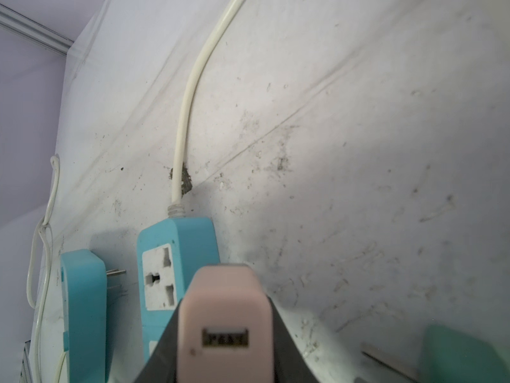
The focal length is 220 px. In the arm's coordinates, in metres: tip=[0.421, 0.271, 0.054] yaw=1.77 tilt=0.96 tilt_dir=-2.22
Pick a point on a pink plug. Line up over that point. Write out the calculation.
Pink plug: pixel (222, 295)
Going straight down, the gripper lands at: (262, 292)
Error right in the image ≈ 0.028 m (measured in the arm's xy plane; from this camera angle, the point appears left of the landing spot)
Error up in the image ≈ 0.016 m
Image right, in the arm's axes = (cos(yaw), sin(yaw)) = (cos(1.77), sin(1.77)) = (-0.198, 0.980)
Image up, in the arm's axes = (-sin(yaw), cos(yaw)) = (-0.980, -0.198)
Move = error right × image right + error up × image up = 0.028 × (-0.198, 0.980) + 0.016 × (-0.980, -0.198) = (-0.021, 0.024) m
New position = tip + move = (0.421, 0.271) + (-0.021, 0.024) = (0.400, 0.295) m
Length of the move = √((-0.021)² + 0.024²) = 0.032 m
Lined up to begin with (within 0.02 m)? 0.032 ≥ 0.02, so no
